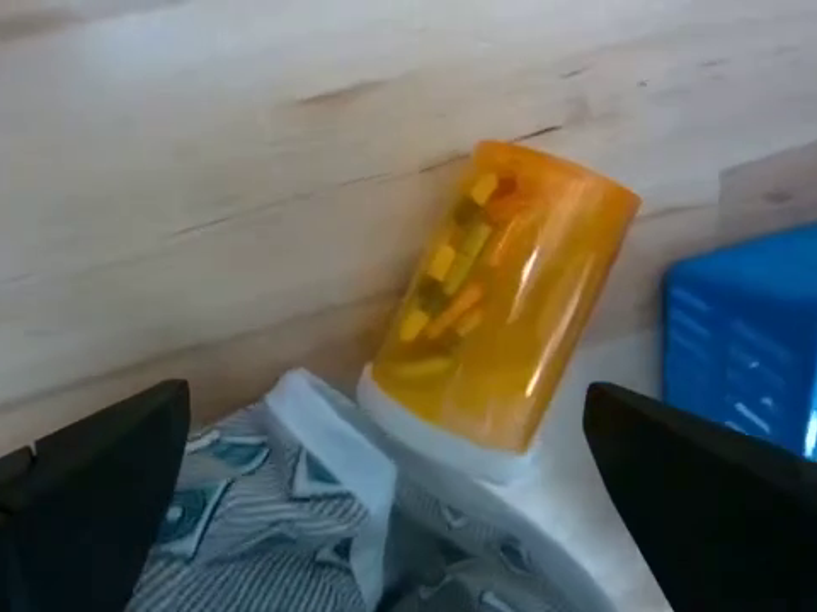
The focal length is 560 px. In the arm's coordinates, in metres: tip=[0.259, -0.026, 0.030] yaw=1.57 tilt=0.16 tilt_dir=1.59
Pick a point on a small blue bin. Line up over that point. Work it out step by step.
Small blue bin: at (763, 298)
Where the gripper would land: (348, 313)
Error right in the image: about 0.092 m
Error up in the image: about 0.013 m
Image right, in the arm's axes = (cos(yaw), sin(yaw)) = (cos(1.57), sin(1.57)) = (0.001, 1.000)
Image up, in the arm's axes = (-sin(yaw), cos(yaw)) = (-1.000, 0.001)
Move = error right * image right + error up * image up = 0.092 * (0.001, 1.000) + 0.013 * (-1.000, 0.001) = (-0.013, 0.092) m
New position = tip + move = (0.259, -0.026) + (-0.013, 0.092) = (0.246, 0.066) m
Length of the move = sqrt((-0.013)^2 + 0.092^2) = 0.093 m
Lined up already (within 0.02 m)? 0.093 >= 0.02, so no
